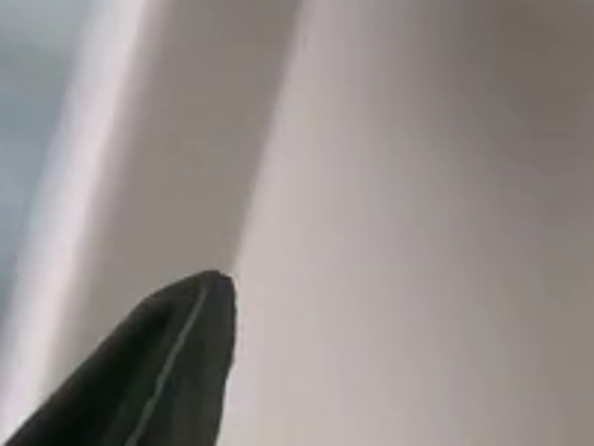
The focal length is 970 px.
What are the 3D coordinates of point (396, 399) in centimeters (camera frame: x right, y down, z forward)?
(4.3, 7.8, 42.7)

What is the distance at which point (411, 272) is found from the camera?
43.2 centimetres

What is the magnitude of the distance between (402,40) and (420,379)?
0.499ft

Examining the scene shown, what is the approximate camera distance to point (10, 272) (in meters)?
0.891

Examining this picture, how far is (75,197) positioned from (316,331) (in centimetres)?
14.9

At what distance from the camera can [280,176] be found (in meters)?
0.449

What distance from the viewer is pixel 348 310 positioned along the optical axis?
1.435 feet

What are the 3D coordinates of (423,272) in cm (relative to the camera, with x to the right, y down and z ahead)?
(5.6, 2.1, 43.0)

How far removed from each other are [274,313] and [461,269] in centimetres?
8.6

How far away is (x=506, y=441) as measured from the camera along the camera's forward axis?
1.351 ft

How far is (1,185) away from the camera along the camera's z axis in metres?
0.897

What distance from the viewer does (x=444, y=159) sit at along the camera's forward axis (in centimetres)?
43.6

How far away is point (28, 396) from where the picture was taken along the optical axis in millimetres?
314

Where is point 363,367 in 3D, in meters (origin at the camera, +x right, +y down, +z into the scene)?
(0.030, 0.064, 0.433)

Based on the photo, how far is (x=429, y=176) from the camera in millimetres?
436
